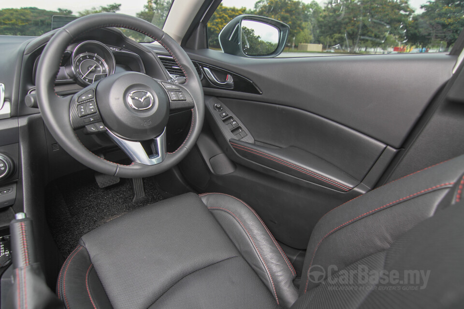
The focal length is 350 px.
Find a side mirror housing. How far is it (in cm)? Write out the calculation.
Pixel: (253, 36)
Edge pixels: (219, 37), (288, 35)
Apparent span = √((288 - 219)² + (37 - 35)²) = 69 px
Physical span ≈ 22.4 cm
Distance = focal length × physical span / apparent span = 350 × 22.4 / 69 = 113.6 cm
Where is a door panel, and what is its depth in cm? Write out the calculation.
Pixel: (310, 131)
Edge pixels: (188, 181), (451, 71)
Apparent span = √((451 - 188)² + (181 - 71)²) = 285 px
Physical span ≈ 76.1 cm
Distance = focal length × physical span / apparent span = 350 × 76.1 / 285 = 93.5 cm
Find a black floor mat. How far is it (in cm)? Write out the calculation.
Pixel: (88, 205)
Edge pixels: (47, 218), (154, 184)
Apparent span = √((154 - 47)² + (218 - 184)²) = 112 px
Physical span ≈ 37.6 cm
Distance = focal length × physical span / apparent span = 350 × 37.6 / 112 = 117.5 cm
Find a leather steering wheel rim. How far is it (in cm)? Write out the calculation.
Pixel: (62, 104)
Edge pixels: (41, 55), (195, 142)
Apparent span = √((195 - 41)² + (142 - 55)²) = 177 px
Physical span ≈ 36.5 cm
Distance = focal length × physical span / apparent span = 350 × 36.5 / 177 = 72.2 cm
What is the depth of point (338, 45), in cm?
98.1
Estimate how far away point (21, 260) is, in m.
0.589
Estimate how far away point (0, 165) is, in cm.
77.6
